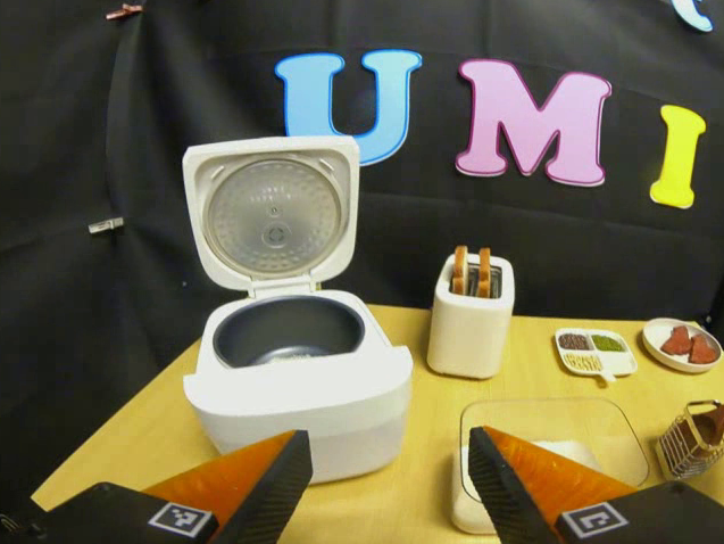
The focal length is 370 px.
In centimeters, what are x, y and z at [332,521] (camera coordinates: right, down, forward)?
(-3.9, 31.5, 31.3)

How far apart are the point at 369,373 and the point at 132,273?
2.871 ft

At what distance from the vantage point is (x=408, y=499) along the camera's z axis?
34.4cm

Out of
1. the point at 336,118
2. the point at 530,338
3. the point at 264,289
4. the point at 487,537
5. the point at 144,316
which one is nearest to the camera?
the point at 487,537

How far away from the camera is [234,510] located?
0.082 metres

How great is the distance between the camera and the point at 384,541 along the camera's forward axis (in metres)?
0.286

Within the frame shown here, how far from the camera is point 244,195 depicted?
0.468 metres

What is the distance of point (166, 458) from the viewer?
1.257 feet

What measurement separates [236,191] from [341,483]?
1.458ft

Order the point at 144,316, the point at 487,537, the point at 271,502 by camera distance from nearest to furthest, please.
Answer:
the point at 271,502, the point at 487,537, the point at 144,316

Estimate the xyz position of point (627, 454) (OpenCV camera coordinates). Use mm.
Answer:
(359, 289, 336)

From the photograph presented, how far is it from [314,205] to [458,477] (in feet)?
1.457

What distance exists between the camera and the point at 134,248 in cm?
86.7

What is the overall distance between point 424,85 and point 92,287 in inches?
38.98

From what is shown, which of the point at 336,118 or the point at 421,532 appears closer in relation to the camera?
the point at 421,532

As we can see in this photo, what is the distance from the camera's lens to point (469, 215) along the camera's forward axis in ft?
2.493

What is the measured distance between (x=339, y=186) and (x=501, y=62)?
510mm

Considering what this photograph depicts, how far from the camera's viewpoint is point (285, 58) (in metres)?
0.690

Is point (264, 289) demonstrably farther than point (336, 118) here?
No

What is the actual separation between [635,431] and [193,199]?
2.442 ft

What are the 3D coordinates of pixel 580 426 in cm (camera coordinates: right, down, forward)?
(29.8, 24.5, 39.3)

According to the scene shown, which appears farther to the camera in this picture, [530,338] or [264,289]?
[530,338]

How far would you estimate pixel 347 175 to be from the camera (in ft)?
1.594
